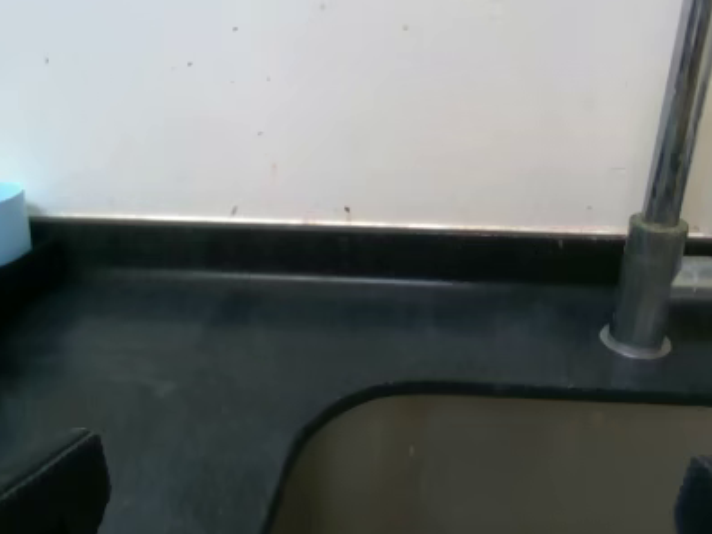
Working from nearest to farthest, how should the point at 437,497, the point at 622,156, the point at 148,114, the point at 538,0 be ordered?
the point at 437,497 → the point at 538,0 → the point at 622,156 → the point at 148,114

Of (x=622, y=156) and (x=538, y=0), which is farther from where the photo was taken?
(x=622, y=156)

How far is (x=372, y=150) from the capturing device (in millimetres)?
480

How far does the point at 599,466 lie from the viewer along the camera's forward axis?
1.099ft

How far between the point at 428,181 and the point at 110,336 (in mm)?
272

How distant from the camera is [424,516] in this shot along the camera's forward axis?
31.0 cm

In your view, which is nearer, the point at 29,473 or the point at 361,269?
the point at 29,473

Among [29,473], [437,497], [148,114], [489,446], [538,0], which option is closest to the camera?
[29,473]

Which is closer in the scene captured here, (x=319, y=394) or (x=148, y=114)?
(x=319, y=394)

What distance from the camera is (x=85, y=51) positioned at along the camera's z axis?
1.573ft

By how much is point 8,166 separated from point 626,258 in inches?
20.24

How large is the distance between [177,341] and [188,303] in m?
0.055

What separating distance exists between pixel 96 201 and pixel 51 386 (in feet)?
0.647

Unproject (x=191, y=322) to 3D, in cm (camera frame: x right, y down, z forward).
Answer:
(-12.5, 4.2, 46.0)

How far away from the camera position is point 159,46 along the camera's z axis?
1.540ft

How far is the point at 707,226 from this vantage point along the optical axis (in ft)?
1.559

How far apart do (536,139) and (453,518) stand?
11.46 inches

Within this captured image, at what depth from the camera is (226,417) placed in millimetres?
359

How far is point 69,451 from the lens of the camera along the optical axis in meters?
0.093

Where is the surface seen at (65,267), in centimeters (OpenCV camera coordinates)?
(-25.5, 0.1, 53.6)

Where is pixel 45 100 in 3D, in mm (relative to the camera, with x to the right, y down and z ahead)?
(-255, -138, 502)

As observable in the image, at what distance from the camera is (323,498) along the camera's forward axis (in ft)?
1.061

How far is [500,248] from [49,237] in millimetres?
389
